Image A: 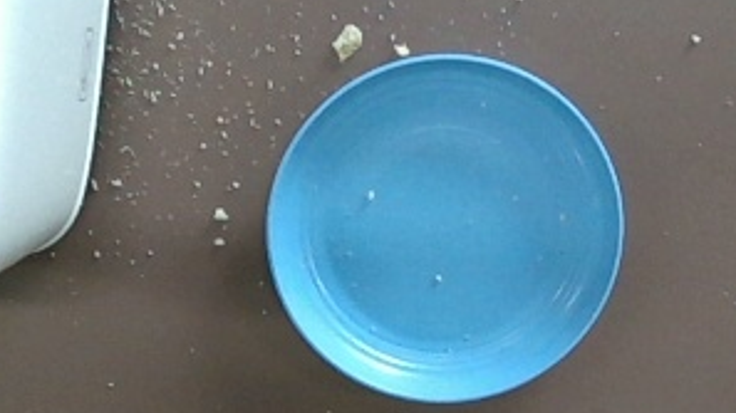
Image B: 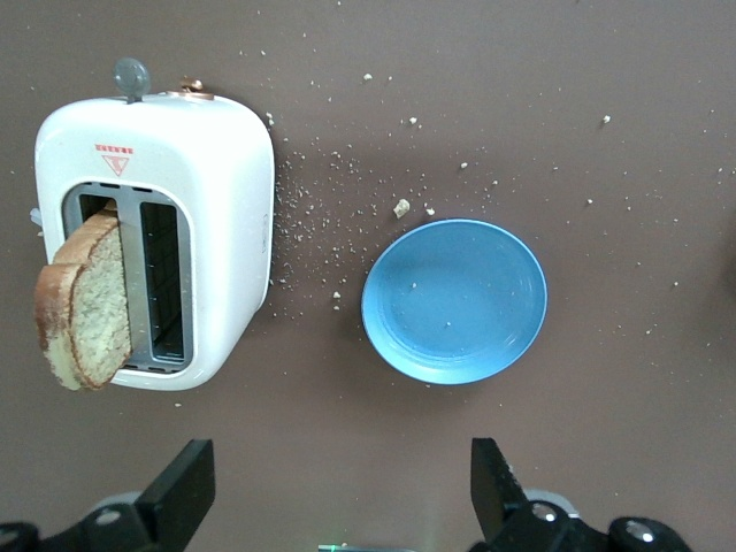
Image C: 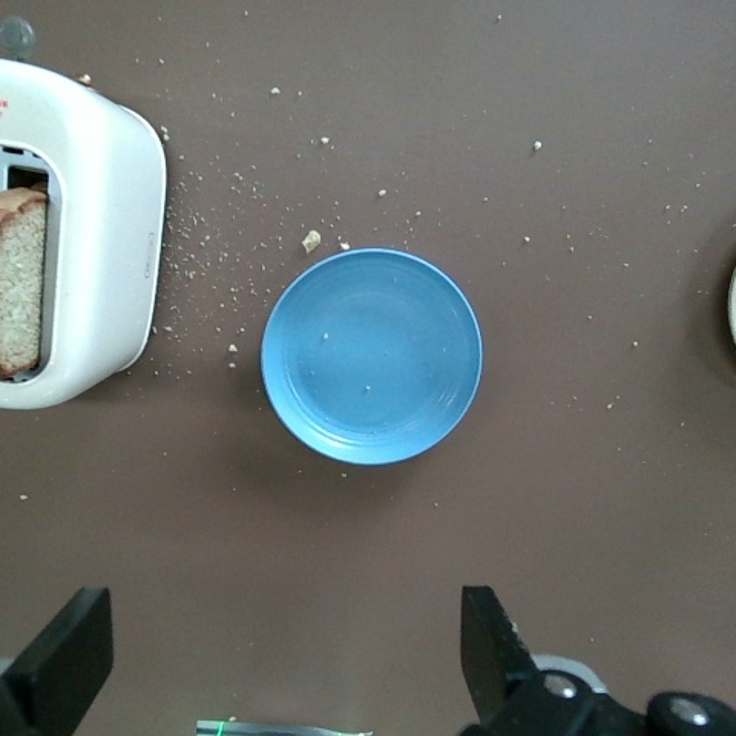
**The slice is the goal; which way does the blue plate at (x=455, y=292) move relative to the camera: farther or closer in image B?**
closer

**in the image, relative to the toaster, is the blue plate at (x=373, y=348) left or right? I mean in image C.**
right

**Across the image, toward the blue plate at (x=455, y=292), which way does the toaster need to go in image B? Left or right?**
right

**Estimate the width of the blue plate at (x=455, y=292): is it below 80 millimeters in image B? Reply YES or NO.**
NO

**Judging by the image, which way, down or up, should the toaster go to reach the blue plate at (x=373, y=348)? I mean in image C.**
down

